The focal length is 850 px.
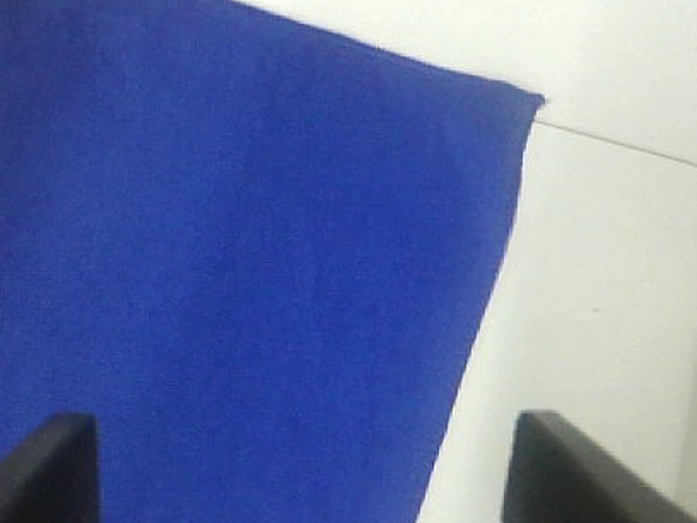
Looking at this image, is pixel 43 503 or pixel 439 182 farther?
pixel 439 182

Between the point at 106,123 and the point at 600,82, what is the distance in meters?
0.27

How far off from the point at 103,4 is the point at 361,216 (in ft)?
0.65

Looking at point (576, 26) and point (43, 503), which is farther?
point (576, 26)

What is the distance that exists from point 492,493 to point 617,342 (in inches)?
3.75

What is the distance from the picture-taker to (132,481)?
1.379 ft

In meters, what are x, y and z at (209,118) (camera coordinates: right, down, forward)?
(-0.076, -0.078, 0.465)

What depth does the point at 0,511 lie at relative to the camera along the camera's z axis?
8.6 centimetres

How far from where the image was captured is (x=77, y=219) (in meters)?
0.46

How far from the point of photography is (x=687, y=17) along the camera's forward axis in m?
0.47

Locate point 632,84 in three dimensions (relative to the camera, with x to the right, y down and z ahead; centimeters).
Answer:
(14.8, -9.3, 45.8)

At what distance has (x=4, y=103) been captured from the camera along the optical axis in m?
0.47

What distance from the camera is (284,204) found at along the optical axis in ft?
1.48

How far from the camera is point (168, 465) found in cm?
42.2

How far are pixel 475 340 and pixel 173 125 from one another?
0.20m

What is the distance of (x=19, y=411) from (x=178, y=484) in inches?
3.60

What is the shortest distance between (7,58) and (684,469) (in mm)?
414

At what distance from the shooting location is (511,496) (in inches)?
4.73

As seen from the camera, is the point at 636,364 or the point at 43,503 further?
the point at 636,364

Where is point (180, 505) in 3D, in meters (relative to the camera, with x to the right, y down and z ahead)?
(-0.082, 0.119, 0.417)

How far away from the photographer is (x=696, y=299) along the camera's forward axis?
1.410 feet
